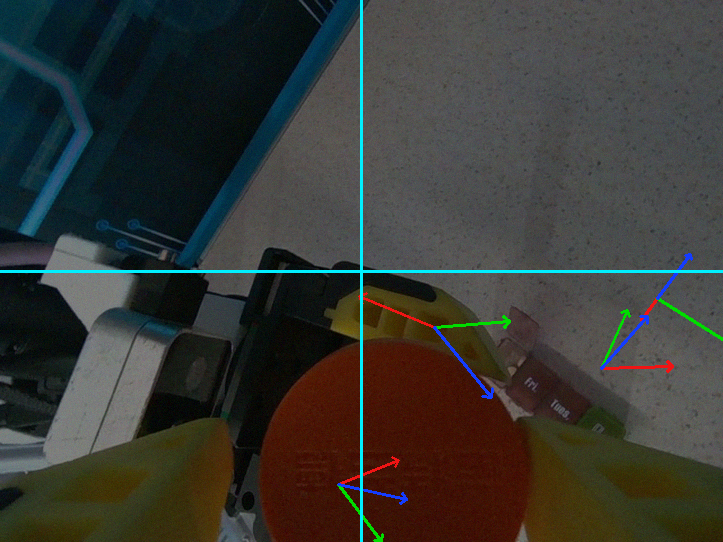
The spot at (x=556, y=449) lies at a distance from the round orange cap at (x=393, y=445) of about 28 mm.
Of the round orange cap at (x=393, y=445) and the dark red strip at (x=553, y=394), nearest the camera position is the round orange cap.
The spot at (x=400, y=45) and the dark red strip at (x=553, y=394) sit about 479 mm from each other.
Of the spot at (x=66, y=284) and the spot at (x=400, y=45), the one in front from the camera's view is the spot at (x=66, y=284).
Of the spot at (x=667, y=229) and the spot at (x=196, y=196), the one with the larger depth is the spot at (x=196, y=196).
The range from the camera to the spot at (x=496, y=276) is 426 mm.
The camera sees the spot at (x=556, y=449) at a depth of 74 mm.
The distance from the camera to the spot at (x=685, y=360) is 326 mm.
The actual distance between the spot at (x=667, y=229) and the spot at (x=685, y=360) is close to 107 mm.
